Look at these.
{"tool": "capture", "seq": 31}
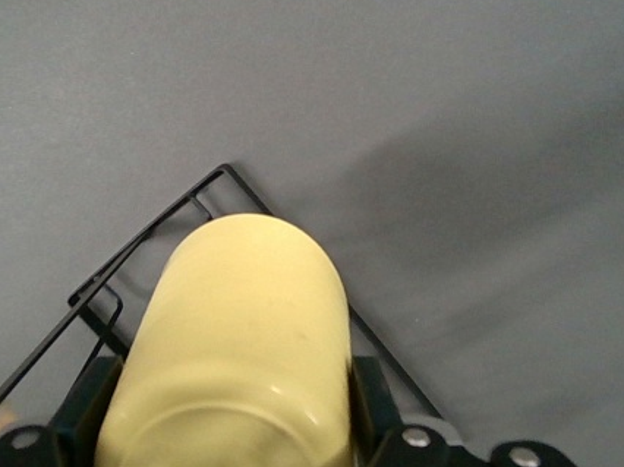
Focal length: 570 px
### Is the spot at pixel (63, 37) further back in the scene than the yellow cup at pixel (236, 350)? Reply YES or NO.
YES

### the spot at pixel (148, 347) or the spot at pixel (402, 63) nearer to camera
spot at pixel (148, 347)

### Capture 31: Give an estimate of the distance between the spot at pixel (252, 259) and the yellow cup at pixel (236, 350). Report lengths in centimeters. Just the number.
4.4

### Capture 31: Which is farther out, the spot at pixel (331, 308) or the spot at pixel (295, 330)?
spot at pixel (331, 308)

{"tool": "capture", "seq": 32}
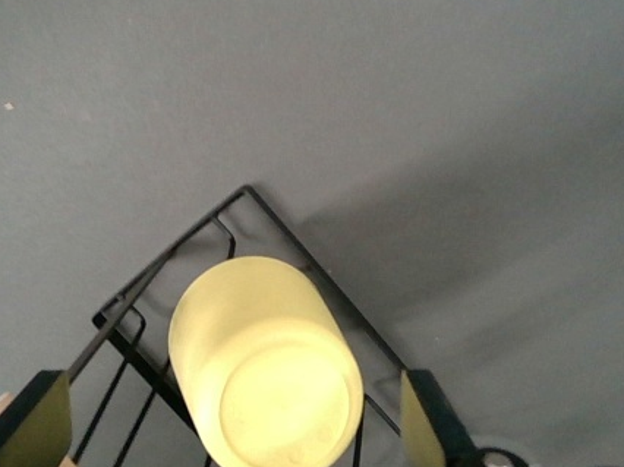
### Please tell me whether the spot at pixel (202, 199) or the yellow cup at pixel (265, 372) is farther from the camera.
spot at pixel (202, 199)

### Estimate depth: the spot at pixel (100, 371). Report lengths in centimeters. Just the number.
36.1

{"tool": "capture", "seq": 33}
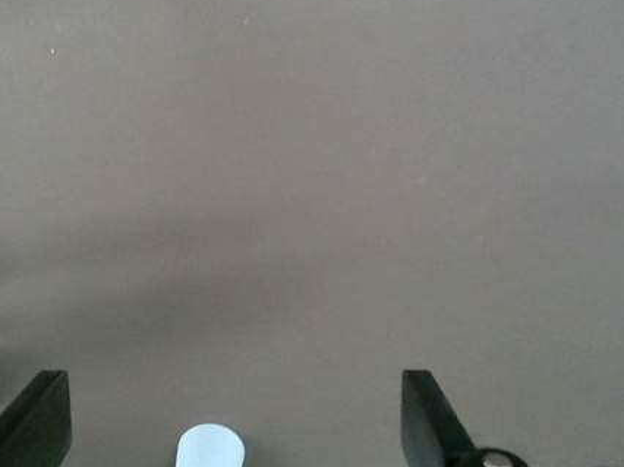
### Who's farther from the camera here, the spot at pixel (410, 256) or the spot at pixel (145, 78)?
spot at pixel (410, 256)

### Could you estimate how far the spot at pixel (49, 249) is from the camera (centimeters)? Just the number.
56.6

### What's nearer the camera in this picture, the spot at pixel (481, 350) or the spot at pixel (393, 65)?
spot at pixel (393, 65)

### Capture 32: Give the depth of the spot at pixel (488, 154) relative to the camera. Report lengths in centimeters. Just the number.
31.5

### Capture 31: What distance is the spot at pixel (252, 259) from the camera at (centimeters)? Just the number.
17.0

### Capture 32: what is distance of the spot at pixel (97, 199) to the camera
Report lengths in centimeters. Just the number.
32.7

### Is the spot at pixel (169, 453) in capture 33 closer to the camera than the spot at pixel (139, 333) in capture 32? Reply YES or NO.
NO

